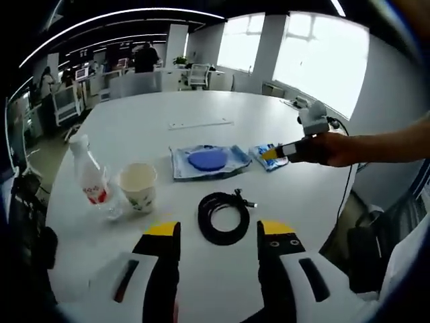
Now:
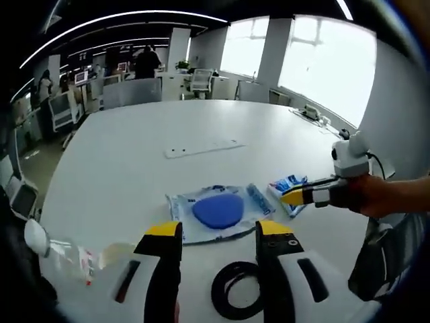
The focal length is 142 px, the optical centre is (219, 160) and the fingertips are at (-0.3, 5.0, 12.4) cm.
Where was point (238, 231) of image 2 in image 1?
[221, 171]
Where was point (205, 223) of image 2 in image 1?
[197, 167]
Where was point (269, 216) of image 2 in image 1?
[247, 165]
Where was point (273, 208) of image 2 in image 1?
[249, 159]
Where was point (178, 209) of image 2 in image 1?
[177, 157]
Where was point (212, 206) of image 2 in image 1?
[203, 157]
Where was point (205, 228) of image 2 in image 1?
[197, 170]
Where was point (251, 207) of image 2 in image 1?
[233, 158]
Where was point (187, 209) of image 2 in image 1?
[184, 158]
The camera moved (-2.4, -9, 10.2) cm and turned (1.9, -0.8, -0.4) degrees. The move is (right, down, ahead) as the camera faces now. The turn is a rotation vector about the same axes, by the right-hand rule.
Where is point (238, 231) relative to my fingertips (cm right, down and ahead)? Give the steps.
Match in image 1: (221, 171)
Lens distortion: too large to triangulate
Depth ~ 23.8 cm
Right of the camera ~ 3.5 cm
Down from the camera ~ 13.2 cm
From the fingertips = (right, down, depth) - fingertips = (3.5, 13.2, 23.8) - (-0.3, 5.0, 12.4) = (3.8, 8.2, 11.4) cm
Between the fingers? no
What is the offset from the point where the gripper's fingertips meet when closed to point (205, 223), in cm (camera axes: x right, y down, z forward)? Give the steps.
Match in image 1: (197, 167)
Lens distortion: too large to triangulate
Depth ~ 24.5 cm
Right of the camera ~ -2.4 cm
Down from the camera ~ 11.6 cm
From the fingertips = (right, down, depth) - fingertips = (-2.4, 11.6, 24.5) - (-0.3, 5.0, 12.4) = (-2.1, 6.6, 12.1) cm
Between the fingers? no
